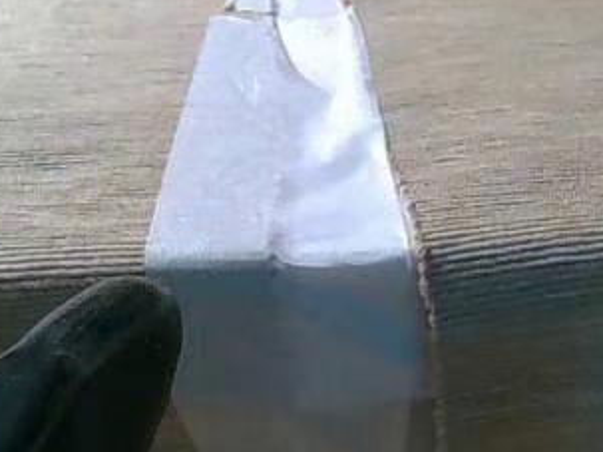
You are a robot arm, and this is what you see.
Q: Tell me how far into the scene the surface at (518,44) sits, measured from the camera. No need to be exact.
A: approx. 21 centimetres
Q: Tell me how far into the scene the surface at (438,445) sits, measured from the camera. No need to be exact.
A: approx. 16 centimetres
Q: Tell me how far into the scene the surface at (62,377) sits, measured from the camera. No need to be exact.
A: approx. 8 centimetres
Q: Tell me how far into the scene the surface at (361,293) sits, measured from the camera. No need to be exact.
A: approx. 14 centimetres
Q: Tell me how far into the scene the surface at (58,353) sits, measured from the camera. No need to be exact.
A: approx. 8 centimetres
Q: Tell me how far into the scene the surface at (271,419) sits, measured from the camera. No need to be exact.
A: approx. 16 centimetres
